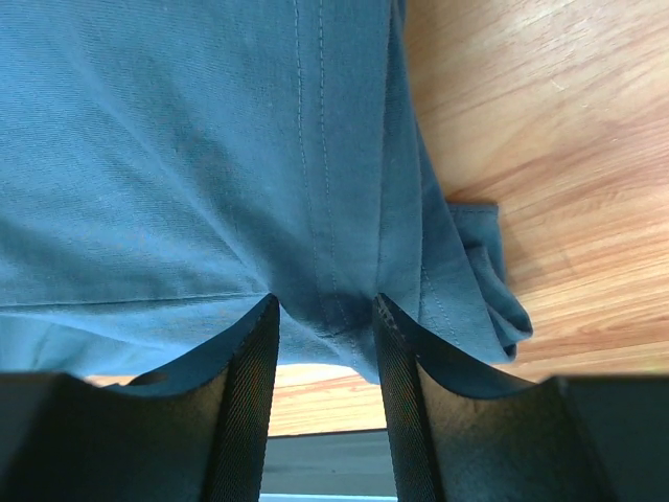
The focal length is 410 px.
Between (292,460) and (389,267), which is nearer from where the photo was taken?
(389,267)

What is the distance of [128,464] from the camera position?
0.04 metres

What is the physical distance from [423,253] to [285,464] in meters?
0.32

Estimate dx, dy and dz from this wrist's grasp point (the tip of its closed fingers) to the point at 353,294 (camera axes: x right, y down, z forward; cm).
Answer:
(1.0, -0.4, 0.1)

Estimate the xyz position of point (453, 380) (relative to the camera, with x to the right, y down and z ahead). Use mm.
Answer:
(22, 23, 72)

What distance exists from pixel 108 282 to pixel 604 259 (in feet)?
0.64

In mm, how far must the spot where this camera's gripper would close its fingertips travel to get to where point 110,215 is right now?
89

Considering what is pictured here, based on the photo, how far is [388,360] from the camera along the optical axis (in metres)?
0.11

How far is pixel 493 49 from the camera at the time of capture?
0.11m

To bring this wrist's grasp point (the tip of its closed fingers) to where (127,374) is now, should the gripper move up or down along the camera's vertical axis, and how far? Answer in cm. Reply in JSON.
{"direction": "down", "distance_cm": 6.2}

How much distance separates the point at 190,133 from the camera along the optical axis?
0.12 m

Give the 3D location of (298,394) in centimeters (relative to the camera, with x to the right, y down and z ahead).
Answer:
(-2.1, 9.9, 27.4)

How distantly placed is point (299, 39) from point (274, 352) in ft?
0.30

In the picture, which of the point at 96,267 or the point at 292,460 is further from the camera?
the point at 292,460

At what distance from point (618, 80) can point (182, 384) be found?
0.421ft

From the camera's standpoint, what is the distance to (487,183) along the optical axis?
0.444 feet

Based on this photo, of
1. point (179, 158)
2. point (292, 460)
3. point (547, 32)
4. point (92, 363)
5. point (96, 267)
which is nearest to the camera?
point (547, 32)

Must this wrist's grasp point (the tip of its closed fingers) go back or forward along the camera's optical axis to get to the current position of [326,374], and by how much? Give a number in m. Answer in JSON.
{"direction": "forward", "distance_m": 0.099}

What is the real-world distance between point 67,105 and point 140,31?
4.6 cm

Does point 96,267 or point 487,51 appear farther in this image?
point 96,267

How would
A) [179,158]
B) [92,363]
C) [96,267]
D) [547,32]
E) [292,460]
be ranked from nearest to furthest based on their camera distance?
[547,32] → [179,158] → [96,267] → [92,363] → [292,460]

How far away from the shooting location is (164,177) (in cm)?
14.0

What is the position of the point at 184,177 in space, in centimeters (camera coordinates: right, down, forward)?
(-4.6, -2.3, 12.9)

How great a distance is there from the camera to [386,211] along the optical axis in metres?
0.13

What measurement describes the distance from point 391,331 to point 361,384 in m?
0.15

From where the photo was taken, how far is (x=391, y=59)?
0.10m

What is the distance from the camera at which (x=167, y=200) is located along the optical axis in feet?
0.47
